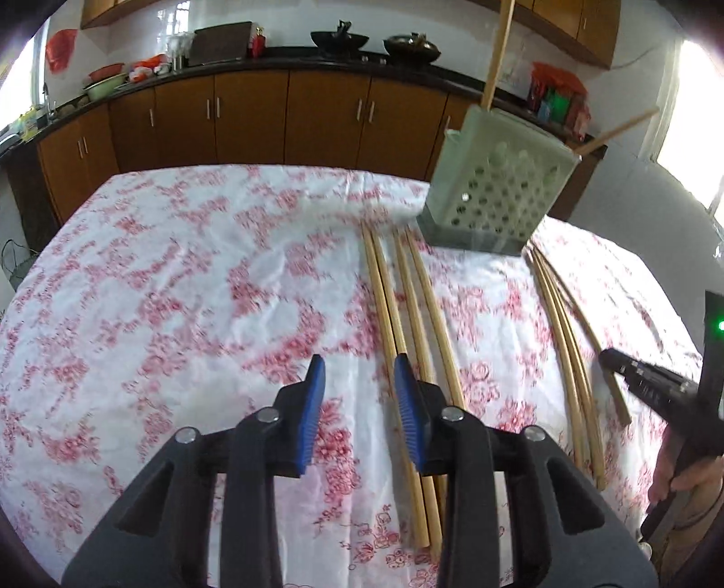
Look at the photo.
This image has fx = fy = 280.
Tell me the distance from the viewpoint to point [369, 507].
Around 0.112 metres.

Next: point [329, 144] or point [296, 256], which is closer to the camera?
Point [296, 256].

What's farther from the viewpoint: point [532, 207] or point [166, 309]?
Farther: point [532, 207]

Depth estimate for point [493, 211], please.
0.239 metres or so.

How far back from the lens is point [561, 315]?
Depth: 0.227 metres.

